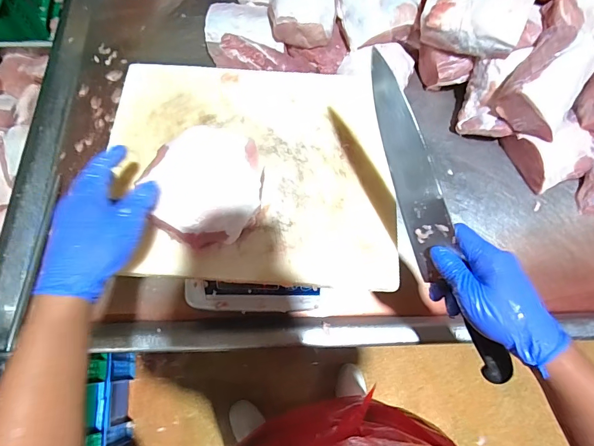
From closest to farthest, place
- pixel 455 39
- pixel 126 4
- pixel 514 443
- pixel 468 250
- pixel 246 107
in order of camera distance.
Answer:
pixel 468 250 < pixel 246 107 < pixel 455 39 < pixel 126 4 < pixel 514 443

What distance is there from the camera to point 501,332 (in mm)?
339

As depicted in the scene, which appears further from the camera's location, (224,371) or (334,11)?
(224,371)

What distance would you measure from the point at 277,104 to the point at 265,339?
343 millimetres

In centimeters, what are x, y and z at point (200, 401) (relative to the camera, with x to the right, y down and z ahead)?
(-34.0, 62.5, 132.4)

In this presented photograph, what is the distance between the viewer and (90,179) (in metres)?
0.346

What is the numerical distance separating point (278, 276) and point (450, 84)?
22.23 inches

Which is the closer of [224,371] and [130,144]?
[130,144]

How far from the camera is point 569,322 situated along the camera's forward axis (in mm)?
602

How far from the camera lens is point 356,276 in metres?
0.447

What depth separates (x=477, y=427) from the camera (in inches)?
51.22

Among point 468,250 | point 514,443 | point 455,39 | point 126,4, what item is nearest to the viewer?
point 468,250

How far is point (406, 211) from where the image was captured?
403 millimetres

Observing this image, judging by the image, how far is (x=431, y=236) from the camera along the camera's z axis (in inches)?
15.60

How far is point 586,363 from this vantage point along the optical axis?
32.0cm

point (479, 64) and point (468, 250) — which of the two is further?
point (479, 64)

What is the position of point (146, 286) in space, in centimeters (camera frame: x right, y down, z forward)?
(-24.3, 10.3, 60.9)

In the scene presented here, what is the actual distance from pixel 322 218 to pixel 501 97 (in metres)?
0.427

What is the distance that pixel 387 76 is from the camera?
0.369m

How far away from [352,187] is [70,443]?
14.92 inches

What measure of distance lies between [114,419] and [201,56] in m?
1.168

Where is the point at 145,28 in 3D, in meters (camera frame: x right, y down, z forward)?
(-0.327, -0.418, 0.814)

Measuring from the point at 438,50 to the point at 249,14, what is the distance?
1.218ft
